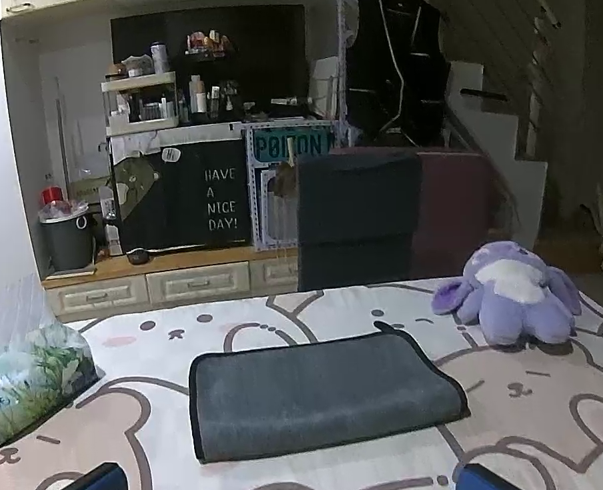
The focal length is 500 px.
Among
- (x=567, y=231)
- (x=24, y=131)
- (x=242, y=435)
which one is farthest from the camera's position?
(x=567, y=231)

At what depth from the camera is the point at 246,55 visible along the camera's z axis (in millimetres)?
2428

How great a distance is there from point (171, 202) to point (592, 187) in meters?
2.594

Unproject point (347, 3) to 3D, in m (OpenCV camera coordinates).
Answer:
(0.202, -1.079, 2.014)

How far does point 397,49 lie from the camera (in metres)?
2.093

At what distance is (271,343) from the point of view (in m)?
0.678

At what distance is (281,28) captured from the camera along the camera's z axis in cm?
242.0

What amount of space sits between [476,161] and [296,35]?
3.634 ft

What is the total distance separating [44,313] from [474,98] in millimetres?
2238

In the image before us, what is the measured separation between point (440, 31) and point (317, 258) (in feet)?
4.622

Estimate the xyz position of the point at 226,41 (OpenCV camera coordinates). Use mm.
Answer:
(-326, -940, 2116)

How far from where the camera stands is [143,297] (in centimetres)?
228.7

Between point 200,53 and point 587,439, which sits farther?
point 200,53

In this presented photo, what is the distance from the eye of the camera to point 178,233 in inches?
91.48

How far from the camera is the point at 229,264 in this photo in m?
2.323

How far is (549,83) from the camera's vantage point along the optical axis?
2461 millimetres

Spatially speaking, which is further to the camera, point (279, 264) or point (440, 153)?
point (279, 264)
